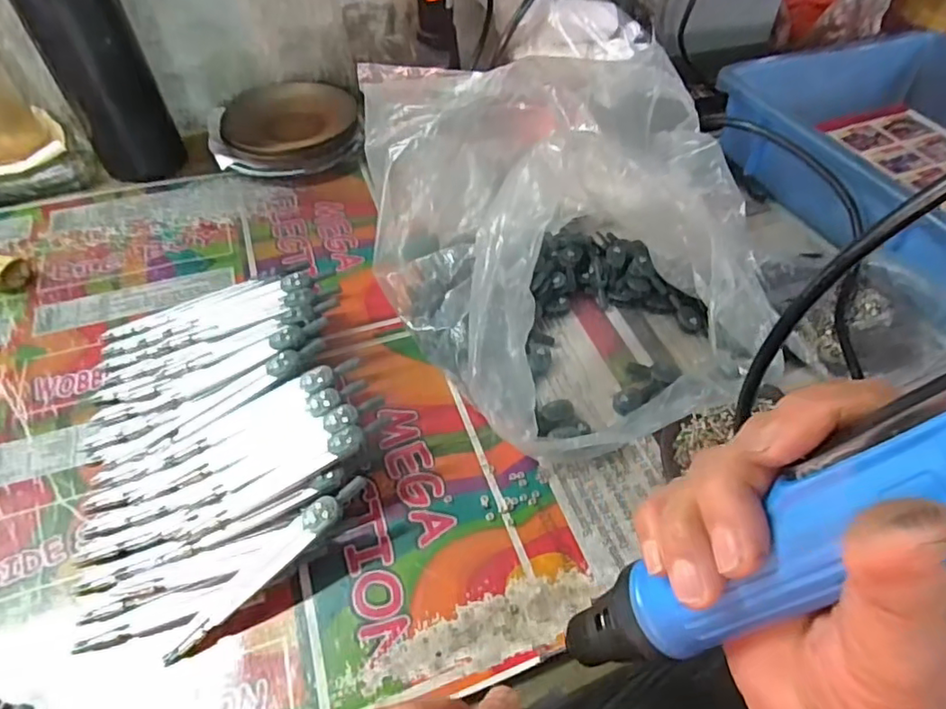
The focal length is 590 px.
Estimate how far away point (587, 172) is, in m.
0.350
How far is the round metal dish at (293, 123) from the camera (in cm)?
54.3
